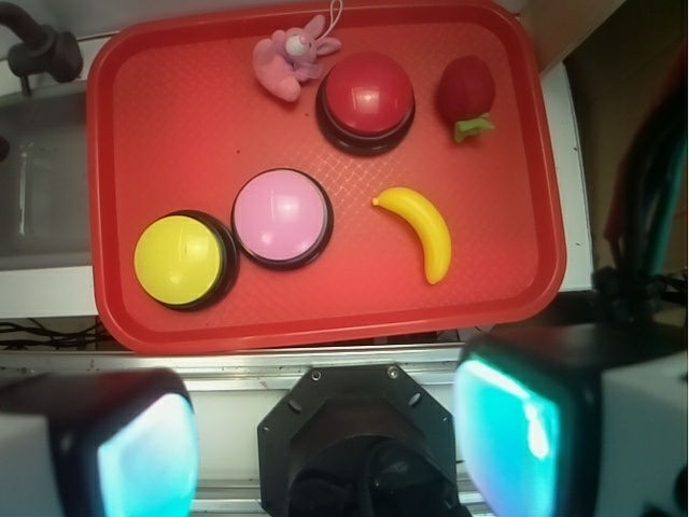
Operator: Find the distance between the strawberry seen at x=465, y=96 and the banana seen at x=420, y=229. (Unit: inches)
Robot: Around 4.6in, point to point.
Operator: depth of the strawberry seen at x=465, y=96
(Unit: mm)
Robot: It's about 290mm away.
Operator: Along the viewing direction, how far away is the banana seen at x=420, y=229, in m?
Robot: Roughly 0.302m from the viewpoint.
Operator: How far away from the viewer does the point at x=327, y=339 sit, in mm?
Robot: It's about 302mm away.
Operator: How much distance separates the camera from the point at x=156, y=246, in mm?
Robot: Maybe 280mm.
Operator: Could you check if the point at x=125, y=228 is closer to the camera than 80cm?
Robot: Yes.
